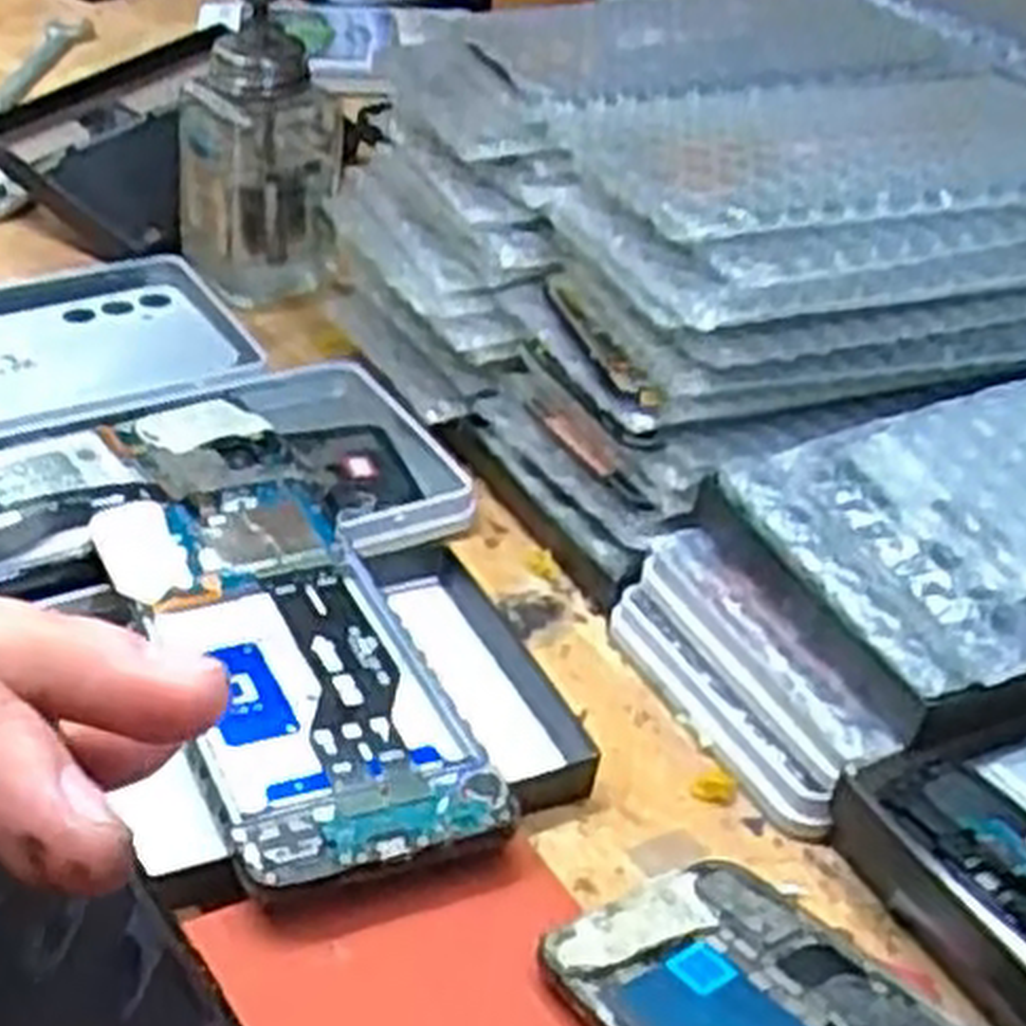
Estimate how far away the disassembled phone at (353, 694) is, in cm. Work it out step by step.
Opposite edges: (319, 536), (464, 857)
Actual size across the line of sight: about 10.0 cm
Size in pixels = sqrt((464 - 319)^2 + (857 - 536)^2) = 352 px
Focal length: about 1440 px
Depth = focal length * actual size / size in pixels = 1440 * 10.0 / 352 = 40.9 cm
